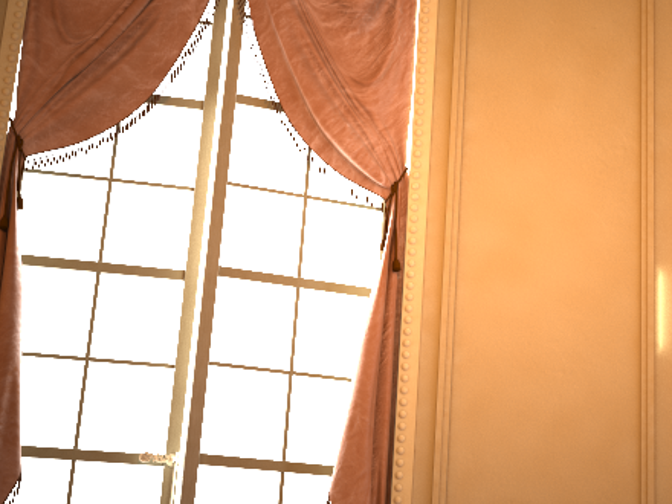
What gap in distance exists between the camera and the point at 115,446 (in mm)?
4497

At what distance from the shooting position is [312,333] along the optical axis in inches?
183

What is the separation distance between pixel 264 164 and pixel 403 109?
1.70 ft

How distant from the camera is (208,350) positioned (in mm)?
4493

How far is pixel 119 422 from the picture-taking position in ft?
14.8

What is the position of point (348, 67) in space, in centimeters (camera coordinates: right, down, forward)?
(5, -64, 474)

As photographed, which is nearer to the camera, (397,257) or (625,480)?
(625,480)

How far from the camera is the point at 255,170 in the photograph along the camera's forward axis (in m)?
4.72

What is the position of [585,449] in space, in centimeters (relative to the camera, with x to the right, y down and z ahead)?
(79, 63, 426)

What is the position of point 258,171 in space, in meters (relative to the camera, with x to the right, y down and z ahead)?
(-0.26, -0.28, 4.72)

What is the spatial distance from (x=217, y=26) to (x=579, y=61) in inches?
51.3

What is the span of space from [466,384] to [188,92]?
1.45 meters

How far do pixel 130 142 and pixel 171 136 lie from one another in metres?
0.14

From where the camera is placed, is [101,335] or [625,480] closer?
[625,480]

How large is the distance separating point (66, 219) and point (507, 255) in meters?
1.49

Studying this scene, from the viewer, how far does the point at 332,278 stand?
4710 millimetres

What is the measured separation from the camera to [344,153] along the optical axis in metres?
4.60

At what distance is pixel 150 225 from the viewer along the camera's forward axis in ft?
15.4

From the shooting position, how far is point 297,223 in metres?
4.72

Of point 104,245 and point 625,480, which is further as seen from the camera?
point 104,245

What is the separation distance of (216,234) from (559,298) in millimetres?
1165
